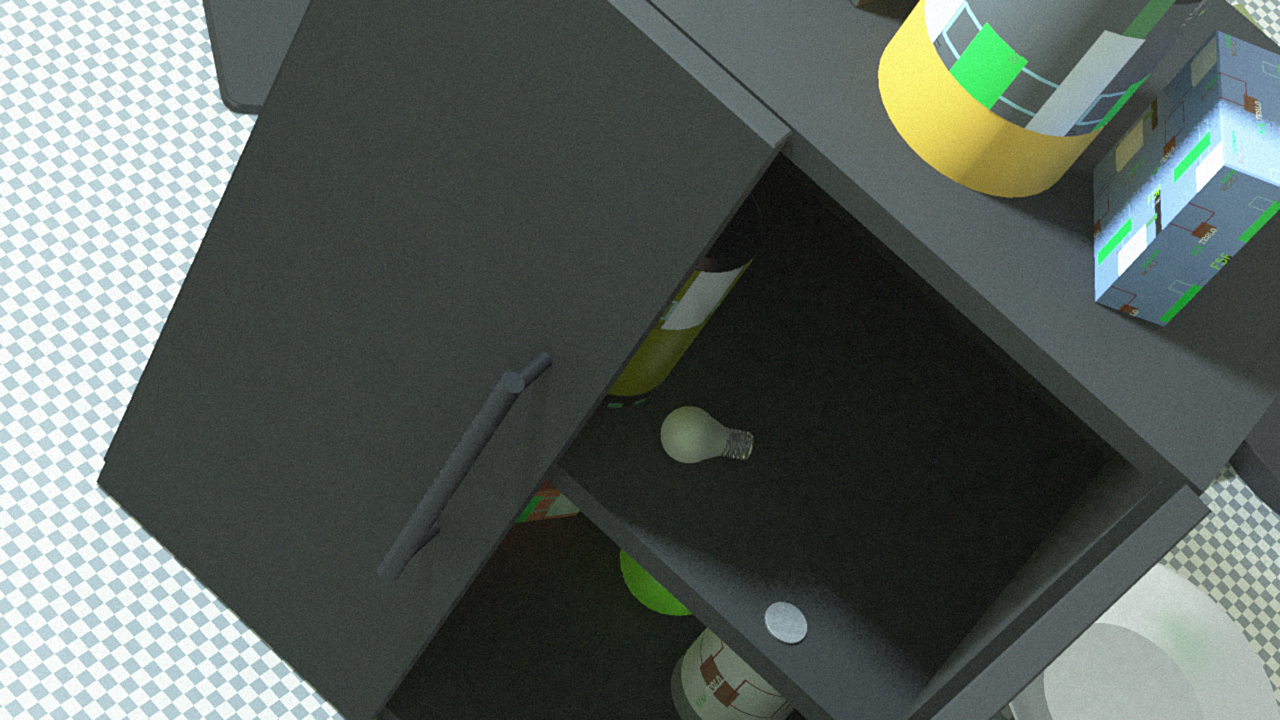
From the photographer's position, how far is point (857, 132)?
100.5 cm

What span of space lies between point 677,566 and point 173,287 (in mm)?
442

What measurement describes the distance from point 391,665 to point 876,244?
0.332 m

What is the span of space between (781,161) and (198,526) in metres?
0.362

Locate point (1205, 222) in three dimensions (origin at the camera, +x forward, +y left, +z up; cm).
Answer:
(96.2, -21.2, 5.1)

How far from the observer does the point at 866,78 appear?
1024 millimetres

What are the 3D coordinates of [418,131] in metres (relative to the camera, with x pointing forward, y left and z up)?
(1.093, 0.094, 0.097)

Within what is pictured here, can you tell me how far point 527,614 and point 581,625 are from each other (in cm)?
3.3

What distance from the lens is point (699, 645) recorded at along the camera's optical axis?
1426 mm

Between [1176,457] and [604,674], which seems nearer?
[1176,457]

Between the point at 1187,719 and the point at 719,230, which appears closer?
the point at 719,230

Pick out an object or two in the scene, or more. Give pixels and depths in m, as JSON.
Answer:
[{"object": "box", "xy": [1189, 180], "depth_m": 0.959}, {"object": "bulb", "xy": [702, 437], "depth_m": 1.193}]

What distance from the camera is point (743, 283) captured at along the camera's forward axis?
1291mm

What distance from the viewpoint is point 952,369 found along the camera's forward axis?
4.315 ft

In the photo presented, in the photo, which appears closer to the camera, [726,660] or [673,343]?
[673,343]

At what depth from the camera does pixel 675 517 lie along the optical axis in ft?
3.911

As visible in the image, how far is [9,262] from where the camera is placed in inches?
57.08

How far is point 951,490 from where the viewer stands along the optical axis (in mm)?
1269
